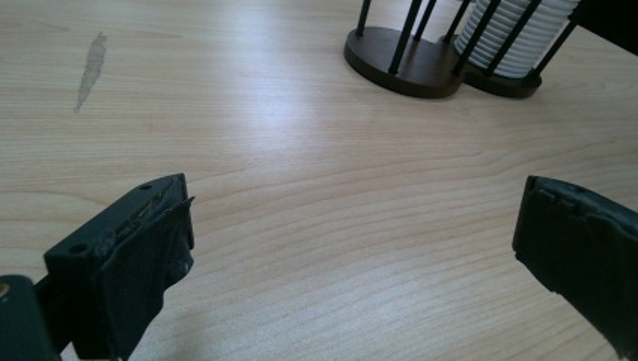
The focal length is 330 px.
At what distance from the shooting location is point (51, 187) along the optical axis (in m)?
0.14

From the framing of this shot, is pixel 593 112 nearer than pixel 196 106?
No

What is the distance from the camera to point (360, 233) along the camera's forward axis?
0.502 ft

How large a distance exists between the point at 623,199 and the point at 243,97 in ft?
0.87

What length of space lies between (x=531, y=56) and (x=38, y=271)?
36.5cm

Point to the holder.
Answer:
(407, 57)

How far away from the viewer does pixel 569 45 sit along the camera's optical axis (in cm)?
47.6

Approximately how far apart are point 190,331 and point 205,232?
0.04 metres

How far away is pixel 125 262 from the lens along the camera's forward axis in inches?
2.37

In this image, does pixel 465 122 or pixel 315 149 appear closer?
pixel 315 149

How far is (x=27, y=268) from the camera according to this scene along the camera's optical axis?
0.11 m

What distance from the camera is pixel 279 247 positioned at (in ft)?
0.46

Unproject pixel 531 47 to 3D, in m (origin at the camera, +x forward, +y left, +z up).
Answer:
(0.280, -0.184, 0.115)

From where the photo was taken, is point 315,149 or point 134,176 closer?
point 134,176

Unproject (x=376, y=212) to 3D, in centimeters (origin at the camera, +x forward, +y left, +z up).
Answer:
(16.4, -2.9, -1.6)

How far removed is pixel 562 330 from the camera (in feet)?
0.46

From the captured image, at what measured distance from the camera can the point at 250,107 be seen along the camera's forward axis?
0.666 feet
